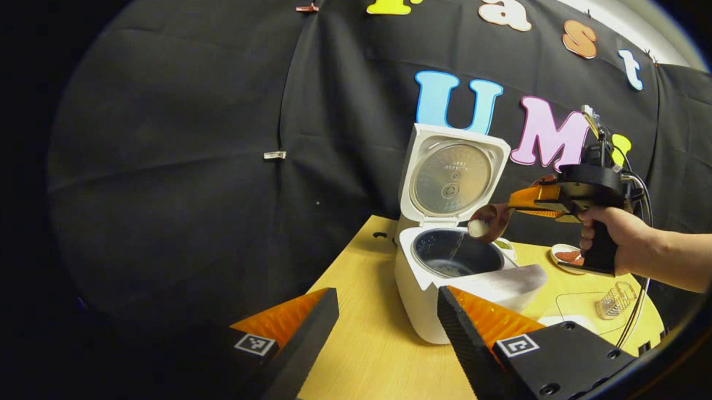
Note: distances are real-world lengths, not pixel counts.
<question>how far away is point column 494, row 332 from point column 328, row 238
A rough figure will do.</question>
<answer>988 mm</answer>
<question>I need the actual distance from point column 317, row 259 to point column 515, row 306, not the on-screen one. A rough figure will do.</question>
<answer>912 mm</answer>
<question>What's the difference between how far point column 394, row 115 is and how far point column 494, row 332 is from the camera? A rough figure will do.</question>
<answer>706 mm</answer>
<question>depth from camera for point column 515, row 306
A rough figure will do.</question>
<answer>270 mm</answer>
<question>depth check: point column 317, row 259 vs point column 400, row 92, which is farther</question>
<answer>Point column 317, row 259</answer>
<question>Depth reading at point column 232, row 211? A rough figure will do.</question>
<answer>723 mm</answer>
